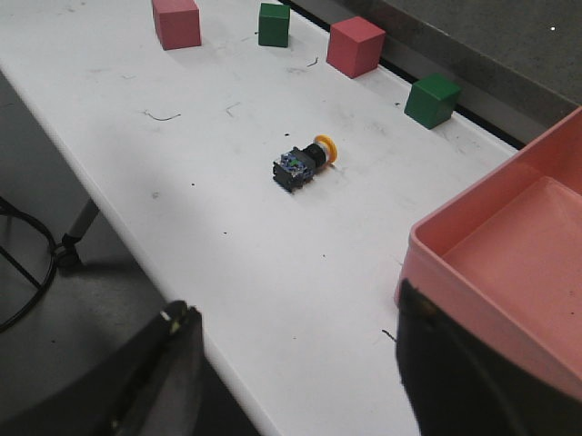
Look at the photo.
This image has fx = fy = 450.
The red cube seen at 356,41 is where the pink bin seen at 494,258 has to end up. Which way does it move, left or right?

left

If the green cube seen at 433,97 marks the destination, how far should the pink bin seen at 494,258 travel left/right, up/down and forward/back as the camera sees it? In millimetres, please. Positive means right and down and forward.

(-28, -200, 114)

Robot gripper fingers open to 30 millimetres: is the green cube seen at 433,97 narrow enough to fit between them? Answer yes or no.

no

